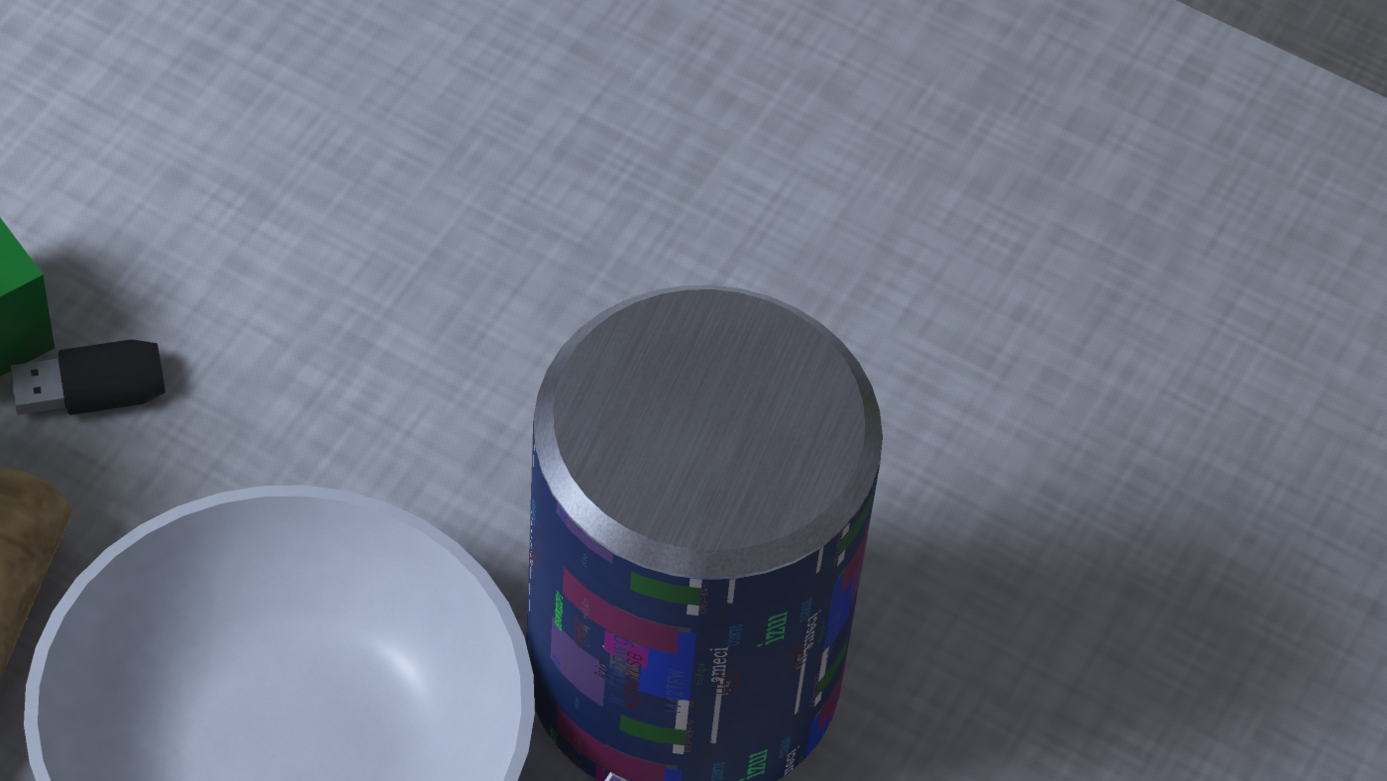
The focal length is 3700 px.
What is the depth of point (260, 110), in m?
0.959
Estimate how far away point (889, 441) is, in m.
0.912
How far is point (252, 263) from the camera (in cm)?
93.1
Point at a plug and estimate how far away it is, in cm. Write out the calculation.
Position in the image: (90, 379)
Edge pixels: (13, 390), (161, 368)
Size in pixels = √((161 − 13)² + (390 − 368)²) = 150 px
Real size ≈ 3.6 cm
Depth = focal length × real size / size in pixels = 3700 × 3.6 / 150 = 88.8 cm
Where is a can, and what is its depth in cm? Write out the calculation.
Position in the image: (696, 535)
Edge pixels: (530, 529), (866, 539)
Size in pixels = √((866 − 530)² + (539 − 529)²) = 336 px
Real size ≈ 7.2 cm
Depth = focal length × real size / size in pixels = 3700 × 7.2 / 336 = 79.3 cm
